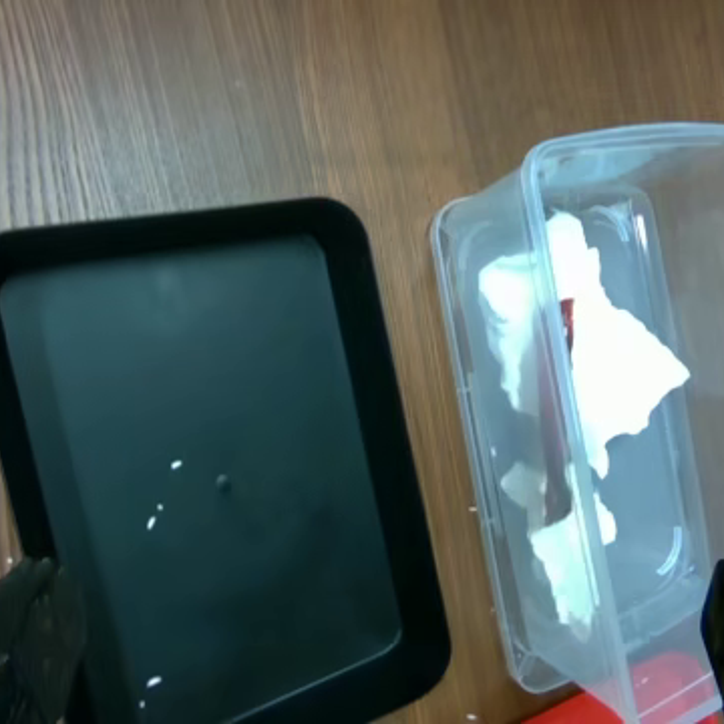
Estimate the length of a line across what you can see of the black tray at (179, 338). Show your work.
Physical size ≈ 19.9 cm
Edges: (14, 512), (406, 431)
Size in the image = √((406 − 14)² + (512 − 431)²) = 400 px
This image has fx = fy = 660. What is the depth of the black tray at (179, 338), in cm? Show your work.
Distance from the camera = focal length × physical size / size in the image = 660 × 19.9 / 400 = 32.8 cm
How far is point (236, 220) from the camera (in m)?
0.343
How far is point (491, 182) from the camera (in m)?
0.433
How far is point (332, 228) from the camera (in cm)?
36.7
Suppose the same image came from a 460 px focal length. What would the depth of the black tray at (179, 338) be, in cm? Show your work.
Distance from the camera = focal length × physical size / size in the image = 460 × 19.9 / 400 = 22.9 cm
